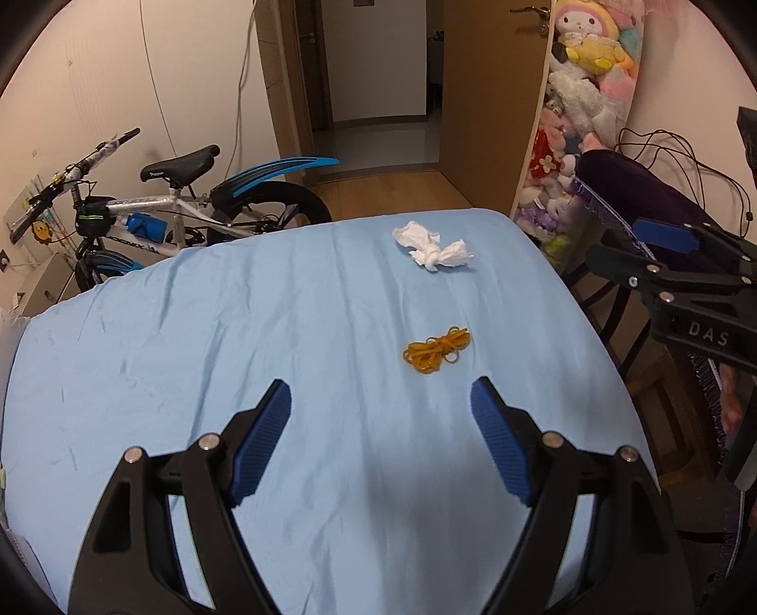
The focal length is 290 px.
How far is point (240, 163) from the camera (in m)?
0.88
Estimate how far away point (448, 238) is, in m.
0.44
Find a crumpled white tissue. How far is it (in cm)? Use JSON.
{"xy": [433, 249], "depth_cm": 36.9}
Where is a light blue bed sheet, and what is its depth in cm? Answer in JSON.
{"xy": [237, 341], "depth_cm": 33.0}
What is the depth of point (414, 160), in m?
1.76
